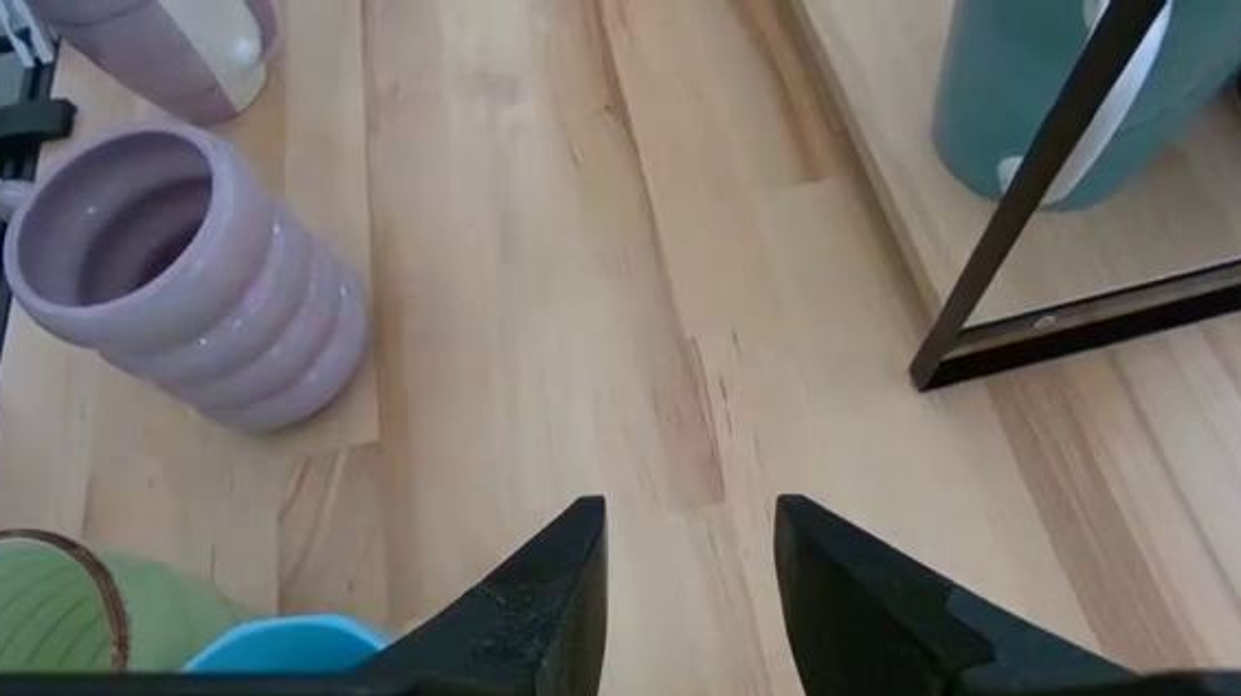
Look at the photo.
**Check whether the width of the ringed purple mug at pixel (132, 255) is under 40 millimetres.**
No

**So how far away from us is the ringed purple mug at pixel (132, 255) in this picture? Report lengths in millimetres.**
275 millimetres

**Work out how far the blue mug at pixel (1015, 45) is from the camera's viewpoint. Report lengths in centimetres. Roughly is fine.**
21 centimetres

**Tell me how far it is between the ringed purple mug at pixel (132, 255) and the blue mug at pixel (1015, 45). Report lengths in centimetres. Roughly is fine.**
32 centimetres

